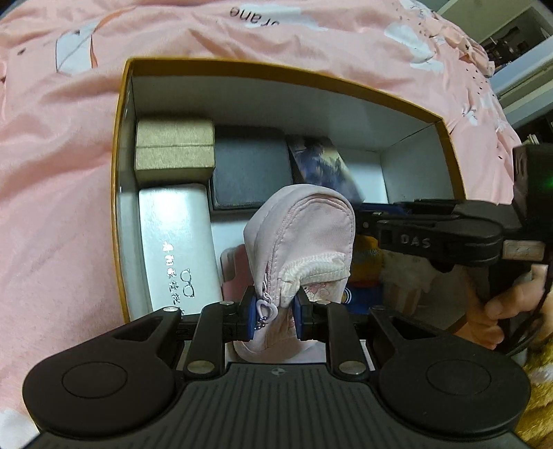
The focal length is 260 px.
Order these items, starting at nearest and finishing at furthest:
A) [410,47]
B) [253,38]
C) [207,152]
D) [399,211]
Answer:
[207,152] < [399,211] < [253,38] < [410,47]

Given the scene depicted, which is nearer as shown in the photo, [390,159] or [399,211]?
[399,211]

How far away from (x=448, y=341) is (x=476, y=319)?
5.73 inches

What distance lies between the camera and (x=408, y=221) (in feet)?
0.48

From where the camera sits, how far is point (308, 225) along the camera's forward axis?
134 mm

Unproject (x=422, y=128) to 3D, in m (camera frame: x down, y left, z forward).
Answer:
(-0.116, -0.162, 0.237)

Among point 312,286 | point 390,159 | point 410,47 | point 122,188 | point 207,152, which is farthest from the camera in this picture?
point 410,47

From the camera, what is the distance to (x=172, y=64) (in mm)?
112

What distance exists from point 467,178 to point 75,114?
1.487 feet

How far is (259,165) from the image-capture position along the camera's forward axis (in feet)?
0.68

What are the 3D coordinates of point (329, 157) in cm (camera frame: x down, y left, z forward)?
(-7.7, -5.3, 25.2)

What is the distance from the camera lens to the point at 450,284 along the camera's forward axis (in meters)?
0.23

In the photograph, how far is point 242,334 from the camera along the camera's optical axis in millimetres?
97

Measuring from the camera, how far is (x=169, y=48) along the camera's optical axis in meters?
0.18

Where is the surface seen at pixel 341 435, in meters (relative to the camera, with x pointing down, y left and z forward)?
(0.042, -0.013, 0.039)

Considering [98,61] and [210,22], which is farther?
[210,22]

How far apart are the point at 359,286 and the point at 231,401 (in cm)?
18.4

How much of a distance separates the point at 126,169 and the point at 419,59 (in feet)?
2.00

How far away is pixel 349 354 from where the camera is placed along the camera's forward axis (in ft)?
0.21

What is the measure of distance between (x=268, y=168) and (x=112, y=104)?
0.15 m

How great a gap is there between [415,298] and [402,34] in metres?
0.55

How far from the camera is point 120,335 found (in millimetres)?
70

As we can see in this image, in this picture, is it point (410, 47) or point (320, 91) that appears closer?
point (320, 91)
